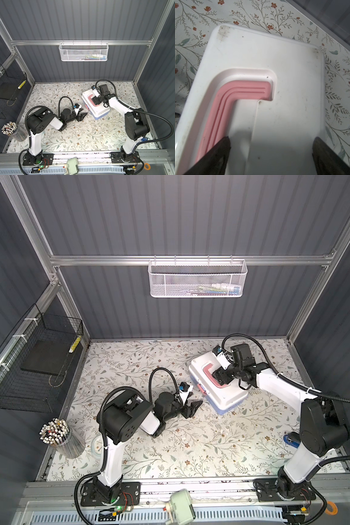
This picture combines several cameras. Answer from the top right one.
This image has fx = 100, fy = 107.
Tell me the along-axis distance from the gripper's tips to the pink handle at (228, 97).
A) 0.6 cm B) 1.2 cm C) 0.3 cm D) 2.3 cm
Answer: D
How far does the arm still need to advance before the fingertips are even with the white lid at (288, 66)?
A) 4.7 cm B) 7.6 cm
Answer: A
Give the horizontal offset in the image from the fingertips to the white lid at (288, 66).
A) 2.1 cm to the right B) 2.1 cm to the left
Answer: A
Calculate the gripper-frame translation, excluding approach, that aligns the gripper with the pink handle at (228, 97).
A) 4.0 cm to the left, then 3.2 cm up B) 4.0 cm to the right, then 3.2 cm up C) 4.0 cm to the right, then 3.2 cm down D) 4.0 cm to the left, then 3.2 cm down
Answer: A
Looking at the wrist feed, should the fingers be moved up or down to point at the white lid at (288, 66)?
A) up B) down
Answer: A
